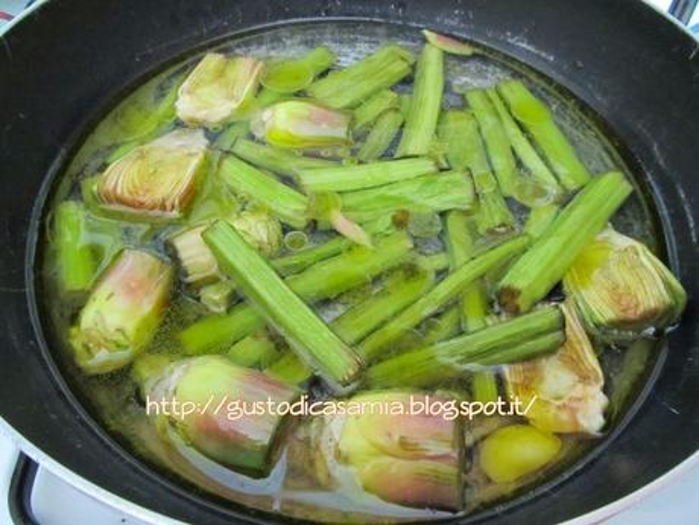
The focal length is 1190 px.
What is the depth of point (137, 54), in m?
0.513
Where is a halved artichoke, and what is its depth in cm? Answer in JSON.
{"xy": [222, 410], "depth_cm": 38.8}
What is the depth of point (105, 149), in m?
0.482
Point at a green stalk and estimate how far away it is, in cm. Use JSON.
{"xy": [306, 289], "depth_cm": 42.8}
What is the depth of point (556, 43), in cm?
52.3
